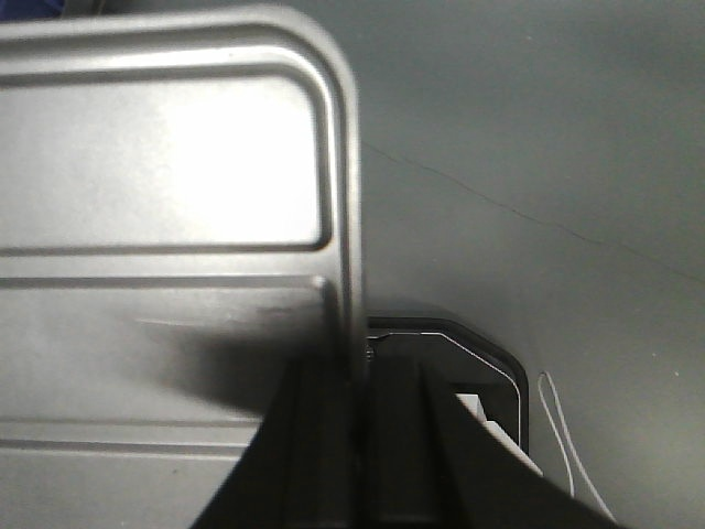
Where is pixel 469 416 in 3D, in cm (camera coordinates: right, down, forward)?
(1.9, 2.8, 8.9)

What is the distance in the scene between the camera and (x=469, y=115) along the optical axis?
909 mm

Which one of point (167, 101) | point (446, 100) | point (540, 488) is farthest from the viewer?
point (446, 100)

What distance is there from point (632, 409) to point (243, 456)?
96.1 centimetres

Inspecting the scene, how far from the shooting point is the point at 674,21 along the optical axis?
100.7 centimetres

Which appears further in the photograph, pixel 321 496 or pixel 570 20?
pixel 570 20

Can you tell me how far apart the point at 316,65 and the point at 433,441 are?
0.227 feet

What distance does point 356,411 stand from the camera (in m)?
0.095

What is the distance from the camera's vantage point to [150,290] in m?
0.116

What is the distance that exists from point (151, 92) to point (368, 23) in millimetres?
1087

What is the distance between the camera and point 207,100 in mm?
108

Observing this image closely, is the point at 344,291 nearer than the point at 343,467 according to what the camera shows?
No

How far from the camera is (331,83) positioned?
0.104 meters

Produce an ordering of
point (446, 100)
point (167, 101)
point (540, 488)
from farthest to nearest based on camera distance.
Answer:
point (446, 100) > point (167, 101) > point (540, 488)

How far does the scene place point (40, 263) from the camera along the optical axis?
4.68 inches

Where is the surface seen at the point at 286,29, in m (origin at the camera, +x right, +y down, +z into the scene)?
(-0.012, -0.039, 0.097)

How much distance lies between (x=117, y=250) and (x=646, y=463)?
3.378 ft

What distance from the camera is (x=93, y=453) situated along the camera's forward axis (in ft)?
0.427

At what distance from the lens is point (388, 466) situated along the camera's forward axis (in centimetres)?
8.2

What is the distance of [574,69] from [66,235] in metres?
0.943

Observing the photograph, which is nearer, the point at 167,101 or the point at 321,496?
the point at 321,496

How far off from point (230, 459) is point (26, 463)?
0.164 ft

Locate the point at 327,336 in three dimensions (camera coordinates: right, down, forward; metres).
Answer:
(-0.005, 0.020, 0.119)
